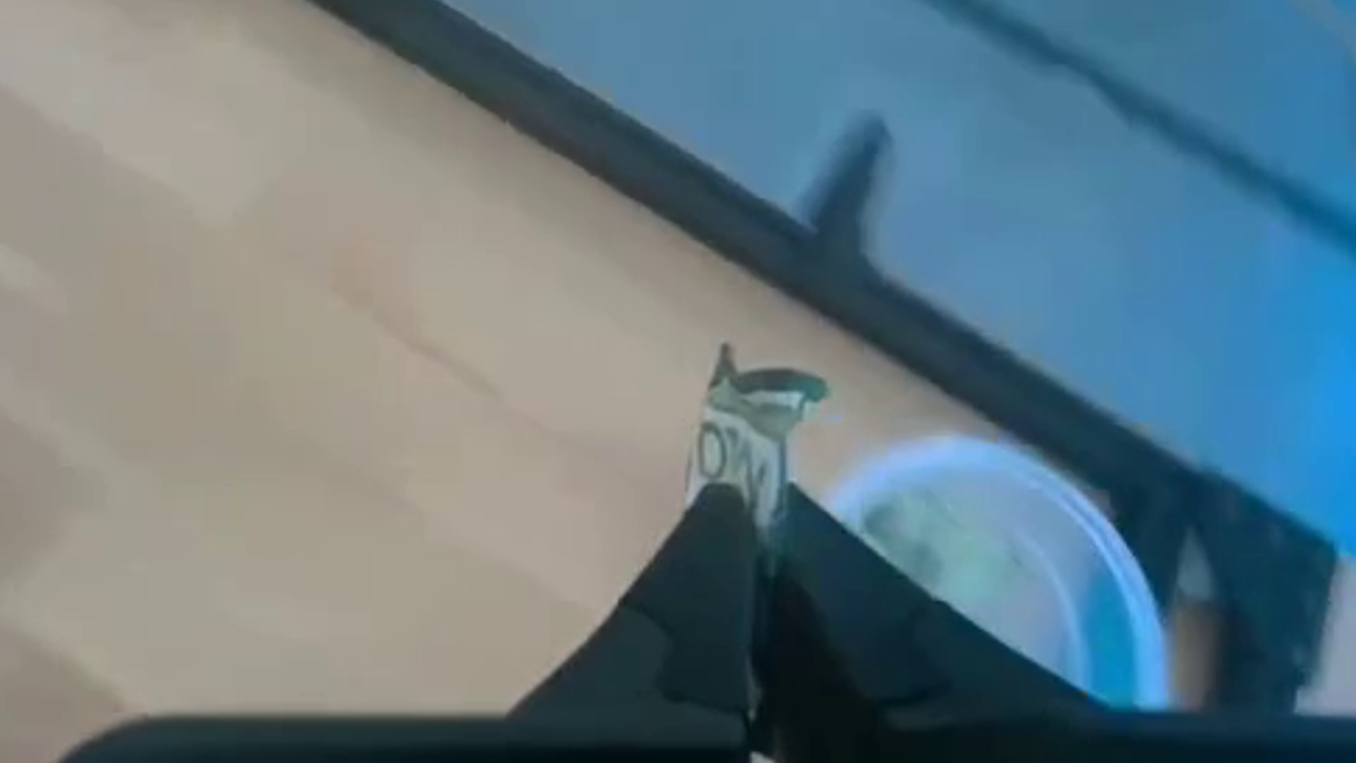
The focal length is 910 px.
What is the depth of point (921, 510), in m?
0.27
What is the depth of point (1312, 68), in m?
1.73
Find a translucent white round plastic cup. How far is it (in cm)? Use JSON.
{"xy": [1066, 607], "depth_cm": 27.3}
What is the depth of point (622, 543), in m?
0.32
